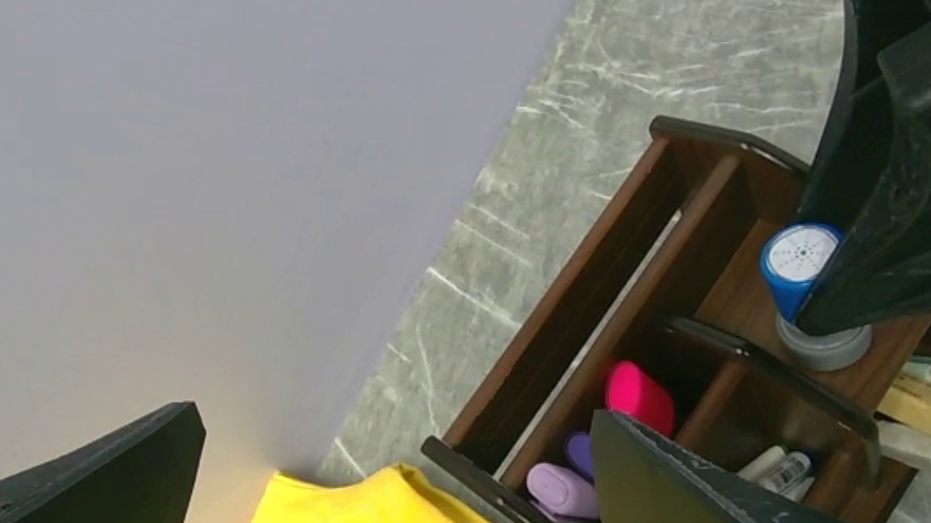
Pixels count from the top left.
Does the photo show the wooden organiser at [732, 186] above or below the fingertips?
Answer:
Above
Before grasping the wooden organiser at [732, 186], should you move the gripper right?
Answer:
Yes
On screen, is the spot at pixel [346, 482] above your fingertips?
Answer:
No
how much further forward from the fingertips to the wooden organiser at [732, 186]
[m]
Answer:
0.155
